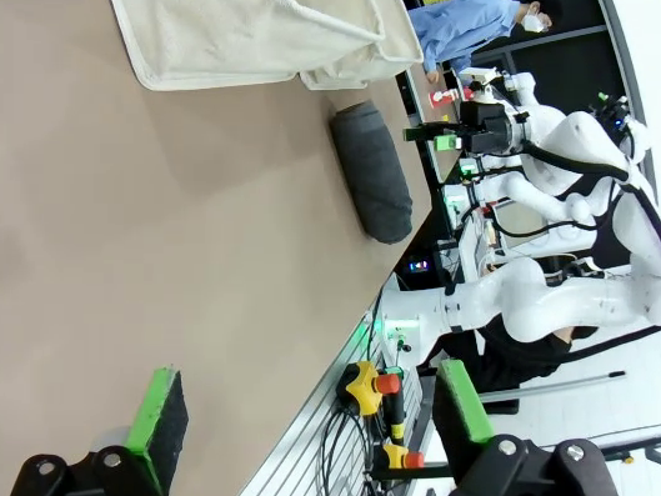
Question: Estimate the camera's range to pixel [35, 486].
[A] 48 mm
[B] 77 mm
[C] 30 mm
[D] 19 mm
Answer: B

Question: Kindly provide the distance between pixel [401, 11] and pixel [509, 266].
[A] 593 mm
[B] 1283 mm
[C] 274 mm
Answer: A

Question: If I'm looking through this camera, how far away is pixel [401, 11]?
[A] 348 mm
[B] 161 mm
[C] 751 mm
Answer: C

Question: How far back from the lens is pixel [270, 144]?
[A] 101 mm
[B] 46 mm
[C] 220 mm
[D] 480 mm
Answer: D

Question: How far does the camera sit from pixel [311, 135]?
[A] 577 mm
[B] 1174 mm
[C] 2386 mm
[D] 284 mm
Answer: A

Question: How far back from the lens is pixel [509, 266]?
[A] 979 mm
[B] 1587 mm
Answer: A

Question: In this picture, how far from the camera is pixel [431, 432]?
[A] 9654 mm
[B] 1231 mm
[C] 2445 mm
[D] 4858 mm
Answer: B

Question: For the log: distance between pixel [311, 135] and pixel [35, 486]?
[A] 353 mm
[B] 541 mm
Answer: B

